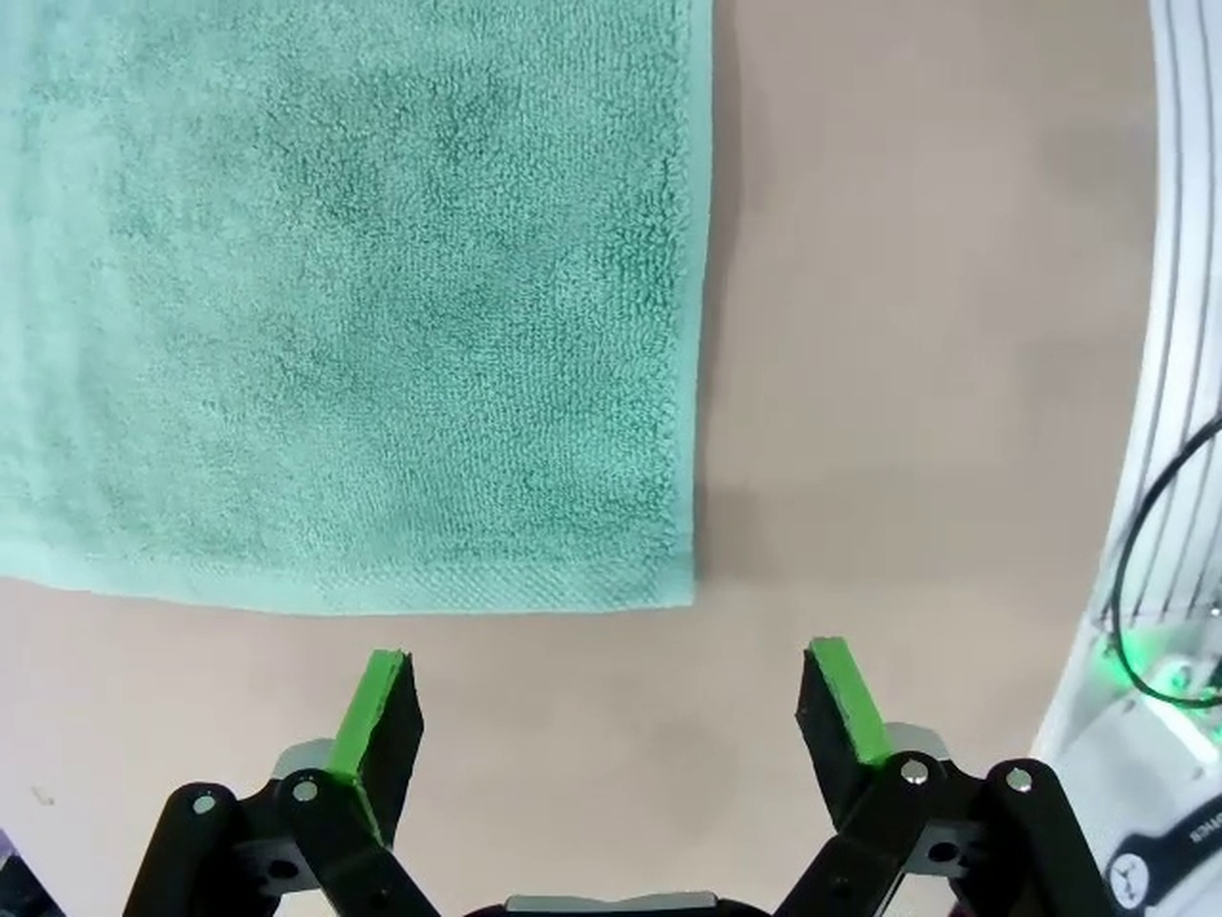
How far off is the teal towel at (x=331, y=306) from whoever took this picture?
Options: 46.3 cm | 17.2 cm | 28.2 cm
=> 17.2 cm
